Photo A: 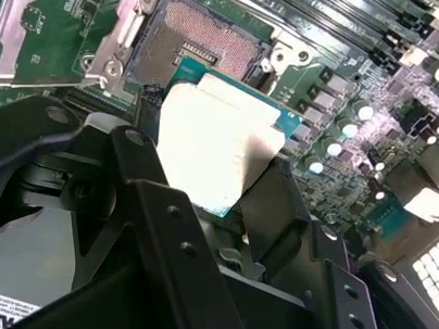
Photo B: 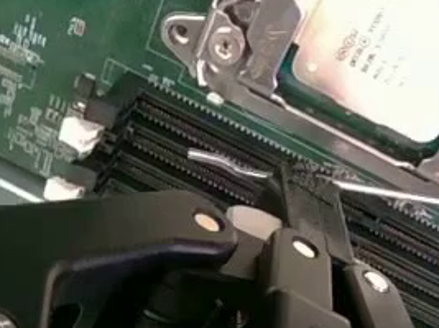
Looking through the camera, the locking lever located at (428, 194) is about 167 mm away.
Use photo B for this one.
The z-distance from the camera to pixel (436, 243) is 169 mm.
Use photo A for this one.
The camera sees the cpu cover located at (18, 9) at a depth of 149 mm.
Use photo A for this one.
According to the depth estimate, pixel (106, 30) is 209 mm from the camera.
